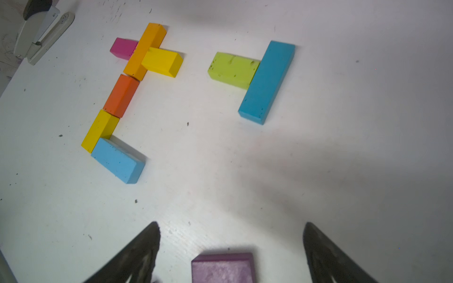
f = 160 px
Looking at this frame, how far are the fingertips from the purple block at (222, 268)? (Unit: inches)
3.0

